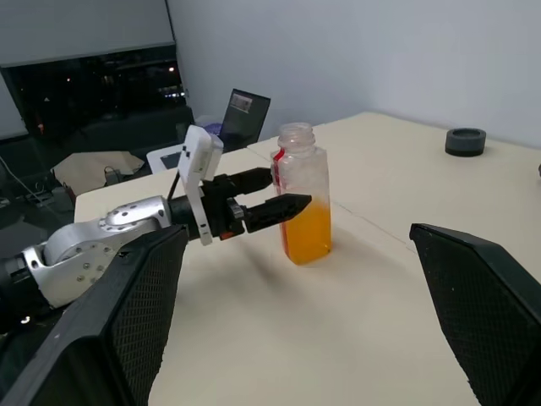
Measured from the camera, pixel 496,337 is 66 mm away.
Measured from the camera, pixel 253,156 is 746 mm away.
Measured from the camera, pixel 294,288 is 363 mm away.
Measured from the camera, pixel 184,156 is 313 mm away.
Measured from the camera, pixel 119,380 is 60 mm away.
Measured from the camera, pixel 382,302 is 329 mm away.
